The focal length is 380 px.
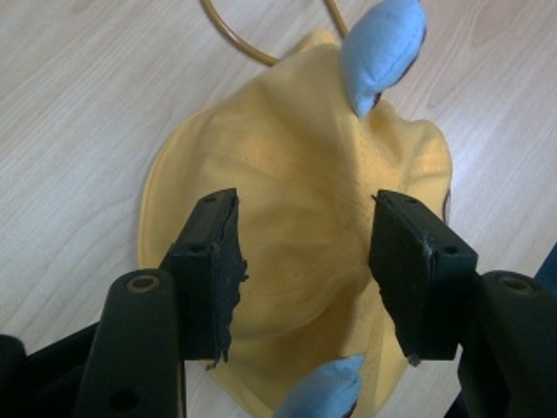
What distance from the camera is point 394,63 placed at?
109 millimetres

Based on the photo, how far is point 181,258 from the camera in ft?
0.252

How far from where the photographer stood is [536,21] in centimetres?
27.6

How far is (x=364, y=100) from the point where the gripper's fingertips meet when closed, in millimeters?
45

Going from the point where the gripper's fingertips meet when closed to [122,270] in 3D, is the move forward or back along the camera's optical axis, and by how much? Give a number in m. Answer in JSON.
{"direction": "forward", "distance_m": 0.115}

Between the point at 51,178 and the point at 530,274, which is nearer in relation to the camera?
the point at 51,178

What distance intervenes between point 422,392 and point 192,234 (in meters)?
0.223

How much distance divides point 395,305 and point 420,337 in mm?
11

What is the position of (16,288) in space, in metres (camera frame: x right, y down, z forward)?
(-0.158, 0.048, 0.223)

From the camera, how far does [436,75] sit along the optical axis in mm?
264

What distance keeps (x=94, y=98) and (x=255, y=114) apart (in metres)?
0.129

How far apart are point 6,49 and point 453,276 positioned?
0.287 meters

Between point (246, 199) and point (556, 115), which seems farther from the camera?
point (556, 115)

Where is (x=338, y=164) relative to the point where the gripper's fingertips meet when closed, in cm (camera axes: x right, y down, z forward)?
(1.1, -2.1, 0.2)

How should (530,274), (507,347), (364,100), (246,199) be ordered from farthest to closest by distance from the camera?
(530,274) > (246,199) > (364,100) > (507,347)

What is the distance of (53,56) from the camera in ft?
0.781

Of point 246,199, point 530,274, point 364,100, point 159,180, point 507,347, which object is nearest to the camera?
point 507,347

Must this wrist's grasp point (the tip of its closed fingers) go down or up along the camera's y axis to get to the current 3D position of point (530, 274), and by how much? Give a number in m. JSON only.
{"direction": "down", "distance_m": 0.037}

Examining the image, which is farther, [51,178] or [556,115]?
[556,115]

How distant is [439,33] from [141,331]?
286mm

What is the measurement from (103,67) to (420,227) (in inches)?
9.20

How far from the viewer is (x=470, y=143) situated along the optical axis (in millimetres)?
262

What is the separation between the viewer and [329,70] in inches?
5.09

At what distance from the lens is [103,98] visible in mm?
239

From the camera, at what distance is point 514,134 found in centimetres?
26.6

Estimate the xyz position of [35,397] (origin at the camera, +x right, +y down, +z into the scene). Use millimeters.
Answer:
(-39, 30, 59)

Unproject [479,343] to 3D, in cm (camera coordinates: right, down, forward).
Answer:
(3.6, 2.5, 6.9)
